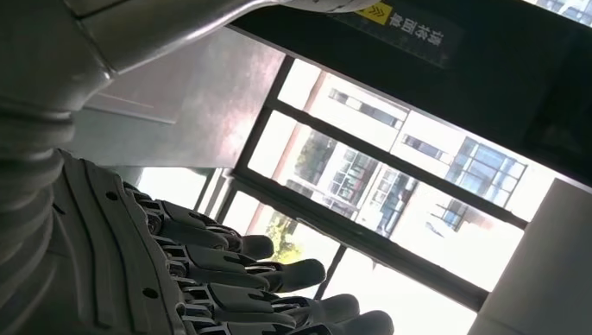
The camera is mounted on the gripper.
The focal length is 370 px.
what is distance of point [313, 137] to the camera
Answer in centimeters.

309.8 cm.

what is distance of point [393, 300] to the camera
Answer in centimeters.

282.2 cm.

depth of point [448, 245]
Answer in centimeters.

277.3 cm.

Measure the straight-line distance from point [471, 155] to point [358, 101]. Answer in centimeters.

98.0 cm.

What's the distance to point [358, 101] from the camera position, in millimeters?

3053 mm.

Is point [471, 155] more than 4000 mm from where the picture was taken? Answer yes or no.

No.

